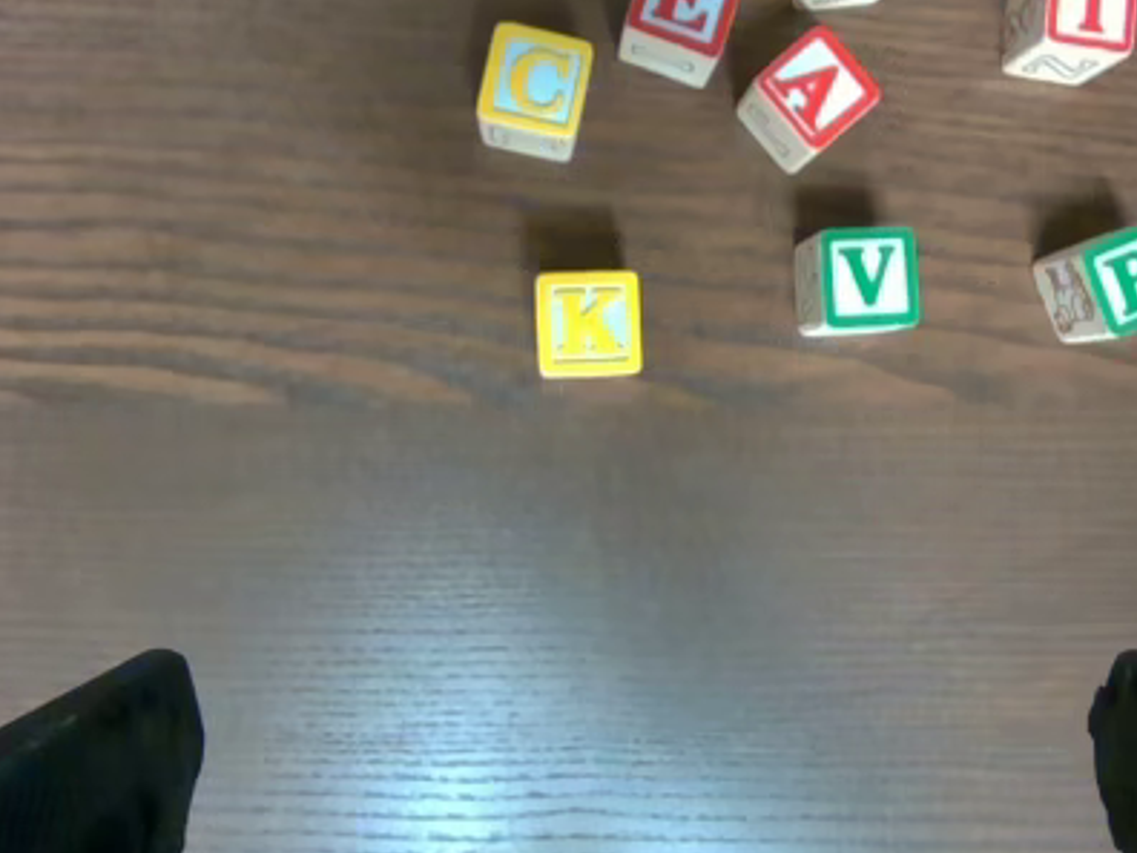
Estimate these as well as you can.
Can I get the width of the wooden block located at (538, 70)? (in meters) Number only.
0.030
So how far away from us is the green-faced cube located at (857, 262) in this picture? (in meters) Number only.
0.283
Now find how far the wooden block located at (538, 70) is from the green-faced cube located at (857, 262). (in meters) Number only.
0.111
Where along the depth axis is the wooden block located at (538, 70), counting from the camera? (in meters) Number only.
0.274
